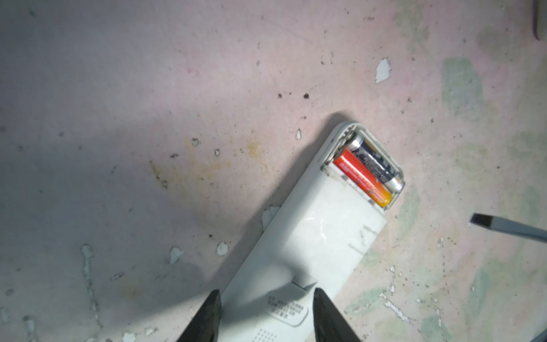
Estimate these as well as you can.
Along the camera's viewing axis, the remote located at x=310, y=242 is 9.8 cm out.
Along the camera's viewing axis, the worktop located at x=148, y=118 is 8.4 cm out.
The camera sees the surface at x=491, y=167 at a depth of 14.6 cm.
